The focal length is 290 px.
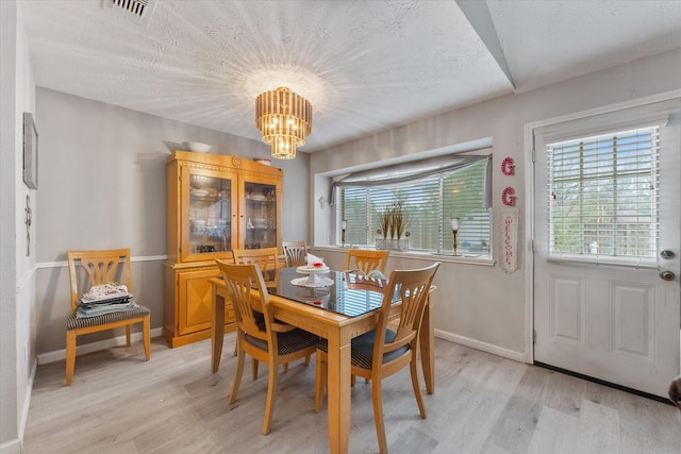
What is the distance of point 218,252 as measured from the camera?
3.20 metres

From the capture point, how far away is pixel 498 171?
2.64 m

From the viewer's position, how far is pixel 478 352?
2.69 meters

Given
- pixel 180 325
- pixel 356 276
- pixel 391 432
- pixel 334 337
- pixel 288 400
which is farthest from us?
pixel 180 325

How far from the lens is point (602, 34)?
182 cm

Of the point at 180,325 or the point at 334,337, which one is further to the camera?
the point at 180,325

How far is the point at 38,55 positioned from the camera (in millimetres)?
2014

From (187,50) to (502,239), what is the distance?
287 cm

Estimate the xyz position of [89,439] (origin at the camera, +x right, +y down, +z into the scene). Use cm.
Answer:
(-139, 118, 159)

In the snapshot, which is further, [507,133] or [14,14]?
[507,133]

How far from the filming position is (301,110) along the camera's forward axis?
84.7 inches

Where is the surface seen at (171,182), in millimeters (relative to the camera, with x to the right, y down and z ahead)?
(-1779, -471, 3021)

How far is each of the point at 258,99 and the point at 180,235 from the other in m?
1.63

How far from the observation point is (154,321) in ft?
10.1

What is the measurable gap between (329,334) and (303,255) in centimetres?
244

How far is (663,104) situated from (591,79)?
477mm

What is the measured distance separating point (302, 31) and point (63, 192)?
2.55 meters

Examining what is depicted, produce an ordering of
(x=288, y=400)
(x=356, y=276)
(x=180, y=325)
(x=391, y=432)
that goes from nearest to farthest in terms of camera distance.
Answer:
(x=391, y=432), (x=288, y=400), (x=356, y=276), (x=180, y=325)

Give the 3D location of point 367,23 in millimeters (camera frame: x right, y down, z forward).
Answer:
(158, -1181, 1664)

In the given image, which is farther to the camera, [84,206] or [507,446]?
[84,206]

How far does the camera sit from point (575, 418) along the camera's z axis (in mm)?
1771

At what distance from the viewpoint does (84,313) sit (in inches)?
90.0

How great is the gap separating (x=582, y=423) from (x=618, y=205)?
4.92 ft
